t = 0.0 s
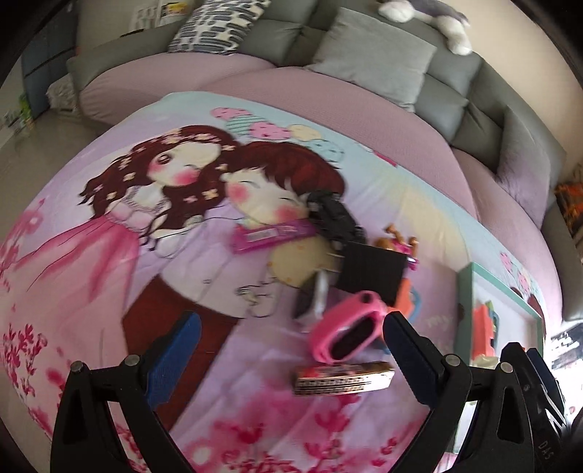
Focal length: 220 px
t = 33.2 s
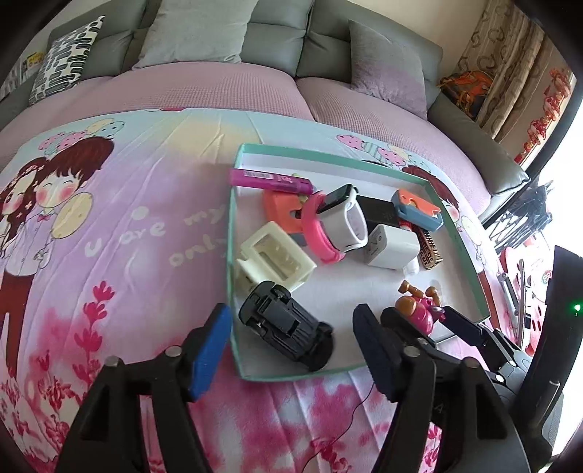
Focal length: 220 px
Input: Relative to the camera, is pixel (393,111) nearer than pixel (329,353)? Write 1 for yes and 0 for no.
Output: 0
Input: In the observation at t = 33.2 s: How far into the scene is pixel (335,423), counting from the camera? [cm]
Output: 13 centimeters
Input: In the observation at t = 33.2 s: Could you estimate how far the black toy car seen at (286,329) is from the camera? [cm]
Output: 13 centimeters
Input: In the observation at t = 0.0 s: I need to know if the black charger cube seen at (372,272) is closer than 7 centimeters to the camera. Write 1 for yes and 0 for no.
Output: 0
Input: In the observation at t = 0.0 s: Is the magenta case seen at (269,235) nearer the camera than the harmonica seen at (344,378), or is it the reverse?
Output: the harmonica
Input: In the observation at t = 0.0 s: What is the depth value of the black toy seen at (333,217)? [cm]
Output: 21 centimeters
